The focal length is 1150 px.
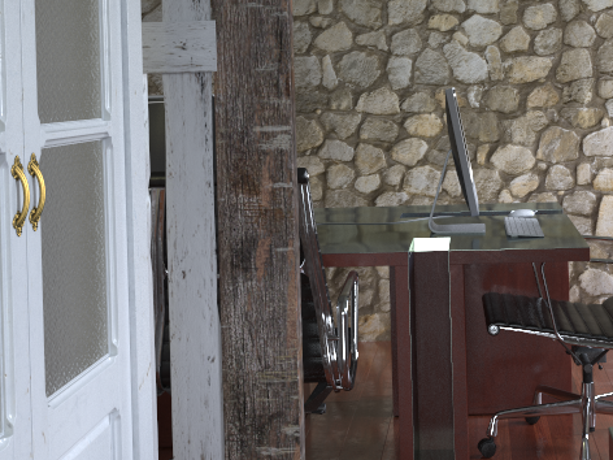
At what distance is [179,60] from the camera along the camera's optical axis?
8.86 feet

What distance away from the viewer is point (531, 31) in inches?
211

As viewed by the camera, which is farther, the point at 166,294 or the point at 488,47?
the point at 488,47

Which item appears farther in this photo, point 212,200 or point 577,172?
point 577,172

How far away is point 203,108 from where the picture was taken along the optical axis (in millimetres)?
2715

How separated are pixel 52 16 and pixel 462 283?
1792 mm

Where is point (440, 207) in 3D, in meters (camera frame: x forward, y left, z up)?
(4.64, -0.54, 0.09)

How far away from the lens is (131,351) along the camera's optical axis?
2.41m

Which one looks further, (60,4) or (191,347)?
(191,347)

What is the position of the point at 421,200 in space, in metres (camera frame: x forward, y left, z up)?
(5.54, -0.55, 0.14)

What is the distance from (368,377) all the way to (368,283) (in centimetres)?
74

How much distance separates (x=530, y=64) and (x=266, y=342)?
3.05m

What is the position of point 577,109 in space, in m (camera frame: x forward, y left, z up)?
(5.37, -1.29, 0.56)

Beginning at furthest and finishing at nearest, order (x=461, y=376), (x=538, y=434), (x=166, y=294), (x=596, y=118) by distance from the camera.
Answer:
(x=596, y=118) > (x=538, y=434) > (x=461, y=376) > (x=166, y=294)

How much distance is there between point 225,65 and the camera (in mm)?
2689

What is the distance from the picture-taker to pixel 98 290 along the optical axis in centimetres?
225

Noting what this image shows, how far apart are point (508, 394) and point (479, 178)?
4.75 feet

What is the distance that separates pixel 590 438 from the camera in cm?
399

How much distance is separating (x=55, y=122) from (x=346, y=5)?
362 centimetres

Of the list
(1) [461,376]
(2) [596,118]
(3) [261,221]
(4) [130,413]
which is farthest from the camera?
(2) [596,118]

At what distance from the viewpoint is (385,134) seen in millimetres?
5530

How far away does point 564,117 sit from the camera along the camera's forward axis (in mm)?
5392

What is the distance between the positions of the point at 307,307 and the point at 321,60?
2.56m
